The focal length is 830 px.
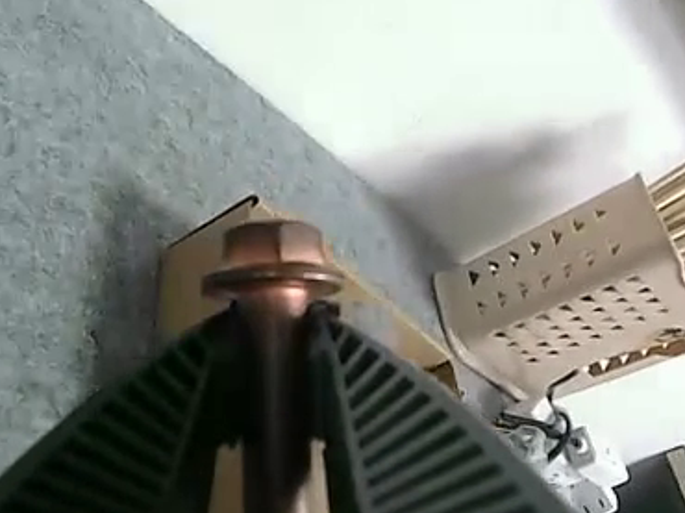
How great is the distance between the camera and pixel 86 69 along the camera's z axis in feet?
1.152

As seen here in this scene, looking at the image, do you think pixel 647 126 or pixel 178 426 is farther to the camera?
pixel 647 126

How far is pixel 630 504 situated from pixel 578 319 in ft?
2.645

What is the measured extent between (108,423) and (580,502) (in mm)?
546

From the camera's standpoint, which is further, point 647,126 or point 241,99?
point 647,126

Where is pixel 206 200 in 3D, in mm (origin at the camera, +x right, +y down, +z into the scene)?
(-64, -26, 386)

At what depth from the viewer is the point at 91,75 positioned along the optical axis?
35.2 centimetres

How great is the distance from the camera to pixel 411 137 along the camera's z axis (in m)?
0.566

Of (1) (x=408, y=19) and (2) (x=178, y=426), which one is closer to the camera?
(2) (x=178, y=426)

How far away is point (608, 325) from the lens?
1.866 feet

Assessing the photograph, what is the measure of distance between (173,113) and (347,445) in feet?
1.059

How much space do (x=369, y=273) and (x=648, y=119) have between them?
24.6 centimetres

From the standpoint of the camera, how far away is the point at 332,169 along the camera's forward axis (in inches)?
21.32

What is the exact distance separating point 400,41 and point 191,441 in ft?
1.395

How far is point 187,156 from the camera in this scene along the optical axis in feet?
1.280

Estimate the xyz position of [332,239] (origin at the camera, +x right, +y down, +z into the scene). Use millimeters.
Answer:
(-6, -10, 490)

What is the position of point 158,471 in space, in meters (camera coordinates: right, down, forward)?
(-0.021, 0.024, 0.096)

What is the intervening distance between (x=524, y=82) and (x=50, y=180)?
34.6 cm

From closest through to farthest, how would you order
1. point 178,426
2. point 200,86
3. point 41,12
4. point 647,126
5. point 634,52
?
point 178,426 → point 41,12 → point 200,86 → point 634,52 → point 647,126

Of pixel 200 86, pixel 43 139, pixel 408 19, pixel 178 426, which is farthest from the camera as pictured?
pixel 408 19

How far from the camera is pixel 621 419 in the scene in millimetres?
1035

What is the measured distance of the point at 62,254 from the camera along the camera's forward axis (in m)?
0.286

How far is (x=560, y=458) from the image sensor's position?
0.564 metres
